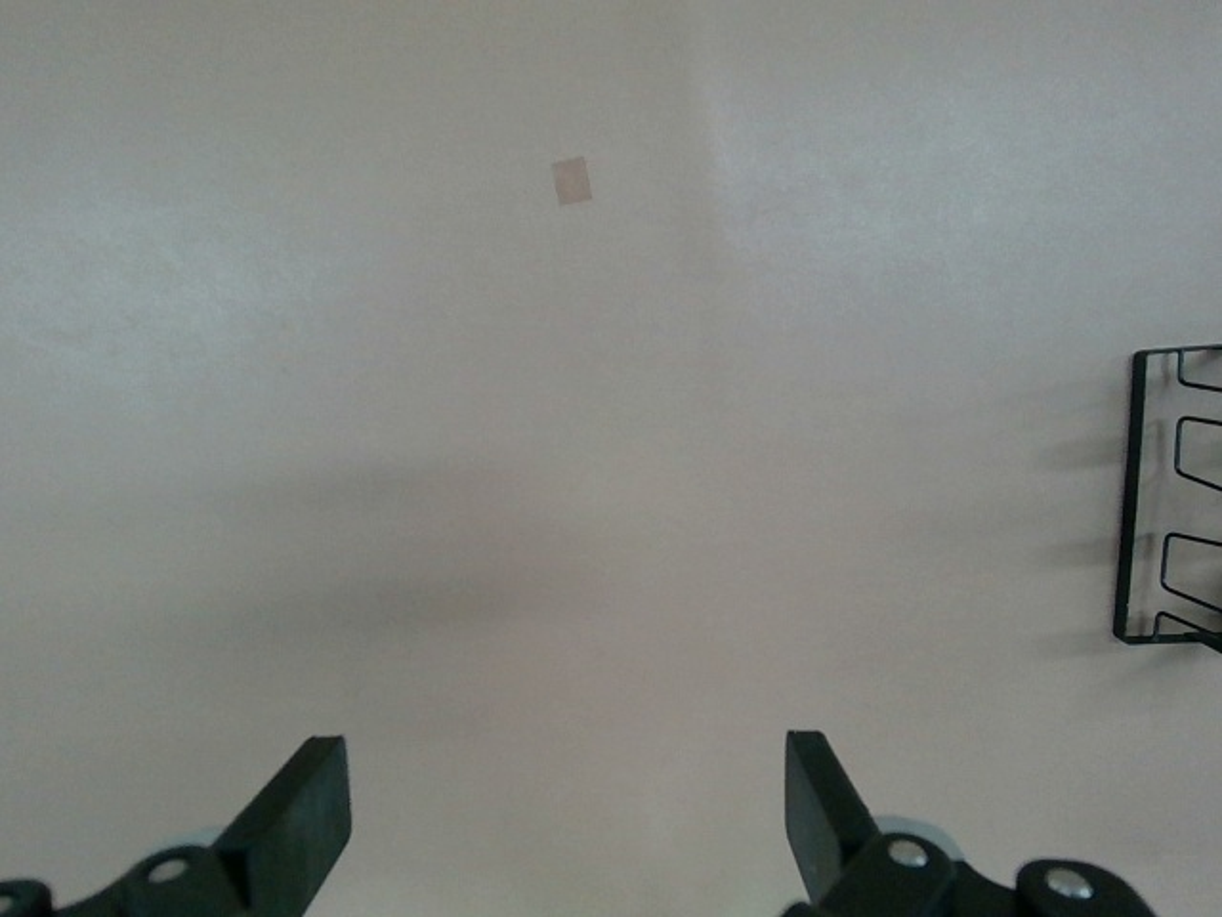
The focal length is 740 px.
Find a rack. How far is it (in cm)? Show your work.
Pixel: (1173, 505)
Opposite edges: (1167, 348), (1167, 642)
Apparent span = 642 - 348 = 294 px
Real span ≈ 22.9 cm
Distance = focal length × real span / apparent span = 740 × 22.9 / 294 = 57.6 cm
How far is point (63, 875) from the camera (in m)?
0.63
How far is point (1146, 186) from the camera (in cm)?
51.4
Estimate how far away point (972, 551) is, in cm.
56.7
